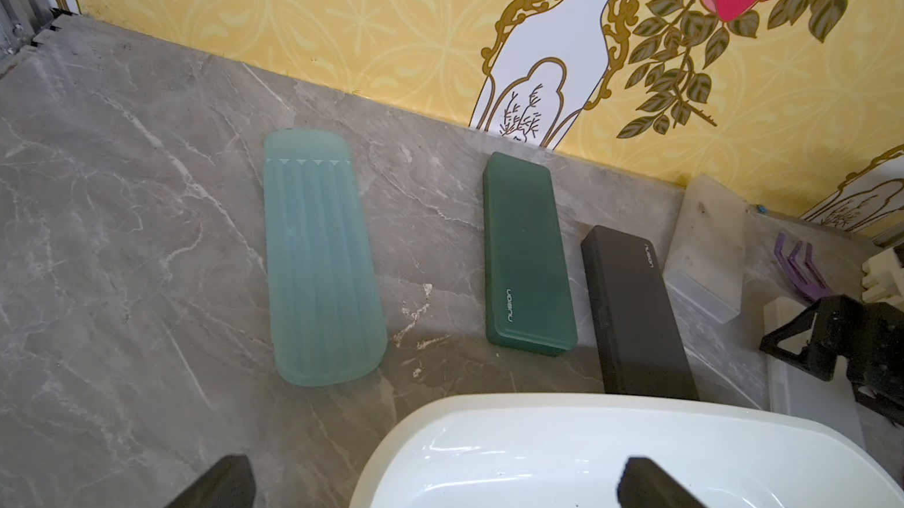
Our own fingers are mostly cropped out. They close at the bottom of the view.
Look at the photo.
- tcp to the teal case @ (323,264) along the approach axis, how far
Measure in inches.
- 8.1 inches forward.
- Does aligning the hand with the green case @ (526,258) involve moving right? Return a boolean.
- True
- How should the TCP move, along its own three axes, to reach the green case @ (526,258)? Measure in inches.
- 3.3 inches to the right, 2.6 inches down, 9.5 inches forward.
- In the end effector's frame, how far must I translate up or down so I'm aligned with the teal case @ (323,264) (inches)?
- 2.1 inches down.
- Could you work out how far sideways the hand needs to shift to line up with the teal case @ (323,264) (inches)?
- 3.3 inches to the left.
